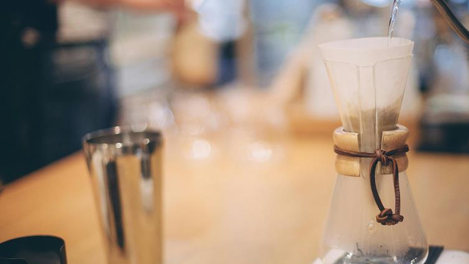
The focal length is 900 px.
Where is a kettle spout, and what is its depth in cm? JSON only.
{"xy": [455, 20], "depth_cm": 83.1}
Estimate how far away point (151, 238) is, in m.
0.962
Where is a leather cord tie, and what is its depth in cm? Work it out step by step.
Position in the image: (384, 161)
Opposite edges: (373, 152), (396, 223)
Apparent size = sqrt((396 - 373)^2 + (223 - 152)^2) = 75 px
True size: about 6.7 cm
Depth = focal length * true size / apparent size = 900 * 6.7 / 75 = 80.4 cm
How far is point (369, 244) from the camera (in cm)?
82.8
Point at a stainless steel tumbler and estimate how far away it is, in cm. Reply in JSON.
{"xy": [128, 199], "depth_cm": 93.7}
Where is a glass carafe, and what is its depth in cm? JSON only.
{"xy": [351, 194], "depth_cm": 83.1}
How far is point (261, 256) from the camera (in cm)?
102.3
